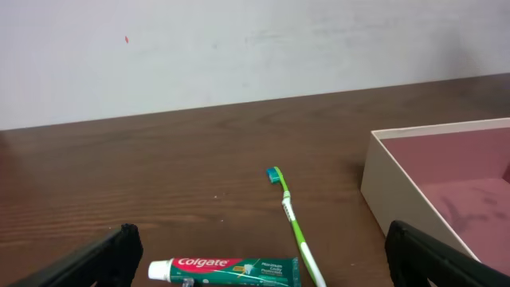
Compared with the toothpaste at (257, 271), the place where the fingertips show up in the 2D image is higher.
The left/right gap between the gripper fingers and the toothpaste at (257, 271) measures 1 mm right.
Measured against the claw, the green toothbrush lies right.
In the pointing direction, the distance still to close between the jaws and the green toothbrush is 247 mm.
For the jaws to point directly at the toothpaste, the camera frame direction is down.
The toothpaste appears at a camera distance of 243 mm.
